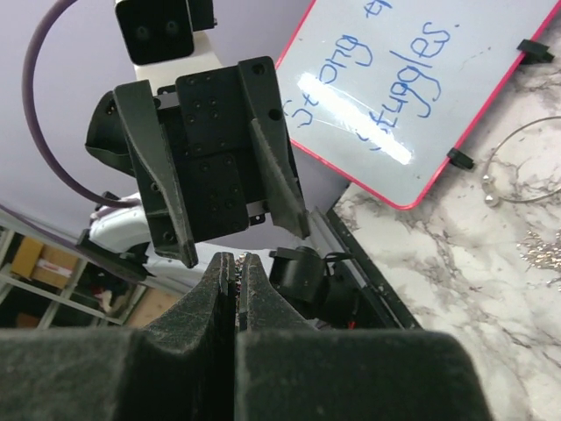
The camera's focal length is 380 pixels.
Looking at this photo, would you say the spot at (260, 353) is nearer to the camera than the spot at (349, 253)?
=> yes
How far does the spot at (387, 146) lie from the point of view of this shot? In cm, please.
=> 54.7
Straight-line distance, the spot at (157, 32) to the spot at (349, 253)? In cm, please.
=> 49.7
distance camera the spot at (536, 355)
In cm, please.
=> 35.0
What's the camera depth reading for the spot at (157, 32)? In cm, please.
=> 22.5
